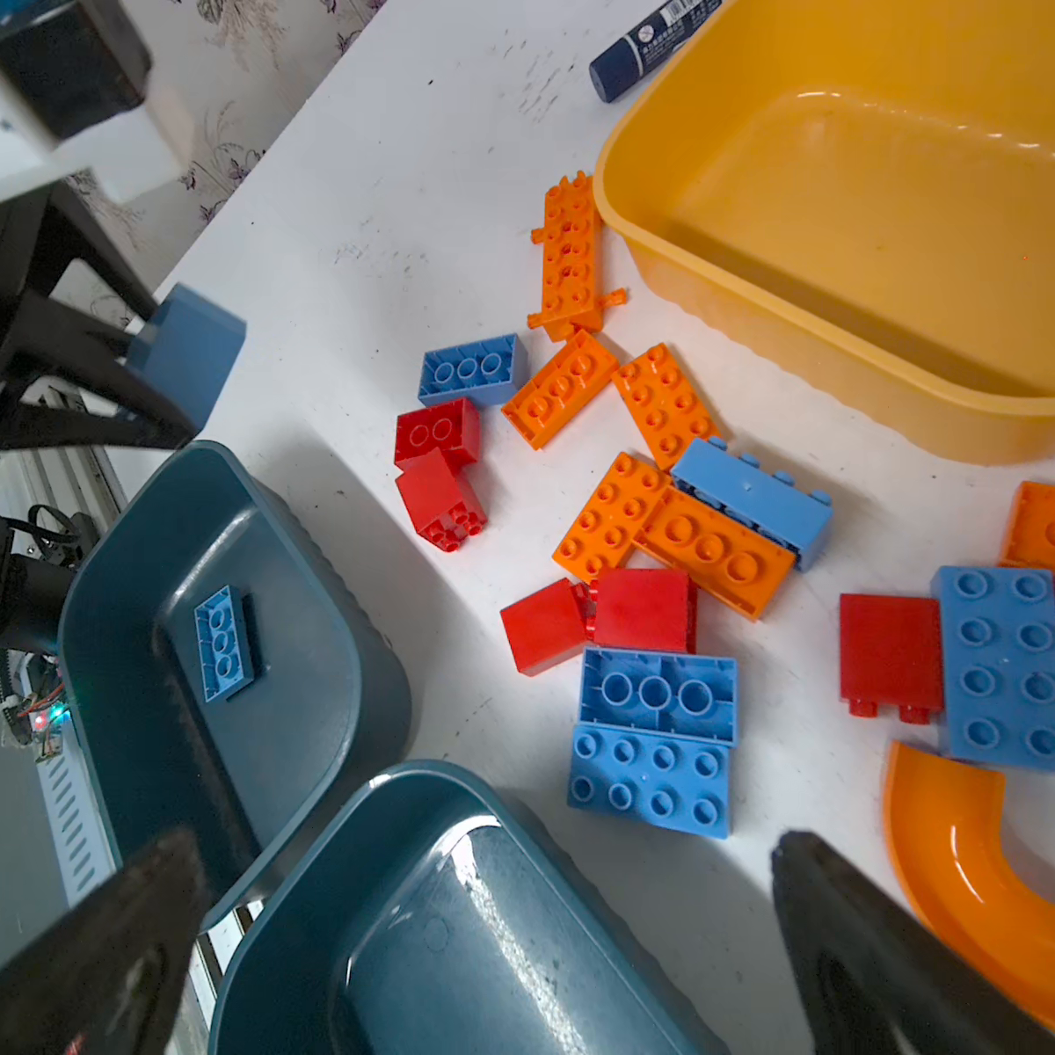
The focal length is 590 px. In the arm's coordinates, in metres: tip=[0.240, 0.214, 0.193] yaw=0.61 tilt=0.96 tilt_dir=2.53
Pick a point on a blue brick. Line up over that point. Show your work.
Blue brick: pixel (1006, 687)
Going straight down, the gripper lands at: (662, 820)
Gap right in the image ≈ 0.119 m
Gap up in the image ≈ 0.039 m
Image right, in the arm's axes = (cos(yaw), sin(yaw)) = (cos(0.61), sin(0.61)) = (0.820, 0.573)
Image up, in the arm's axes = (-sin(yaw), cos(yaw)) = (-0.573, 0.820)
Move = gap right * image right + gap up * image up = 0.119 * (0.820, 0.573) + 0.039 * (-0.573, 0.820) = (0.075, 0.100) m
Target = tip + move = (0.240, 0.214) + (0.075, 0.100) = (0.315, 0.314) m
Length of the move = sqrt(0.075^2 + 0.100^2) = 0.125 m
Lined up already (within 0.02 m)? 0.125 >= 0.02, so no
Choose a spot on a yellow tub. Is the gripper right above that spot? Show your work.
Yellow tub: pixel (988, 207)
Going straight down, the gripper lands at: (662, 820)
Gap right in the image ≈ 0.172 m
Gap up in the image ≈ 0.236 m
Image right, in the arm's axes = (cos(yaw), sin(yaw)) = (cos(0.61), sin(0.61)) = (0.820, 0.573)
Image up, in the arm's axes = (-sin(yaw), cos(yaw)) = (-0.573, 0.820)
Move = gap right * image right + gap up * image up = 0.172 * (0.820, 0.573) + 0.236 * (-0.573, 0.820) = (0.006, 0.292) m
Target = tip + move = (0.240, 0.214) + (0.006, 0.292) = (0.246, 0.506) m
Length of the move = sqrt(0.006^2 + 0.292^2) = 0.292 m
Lined up (within 0.02 m)? 0.292 >= 0.02, so no
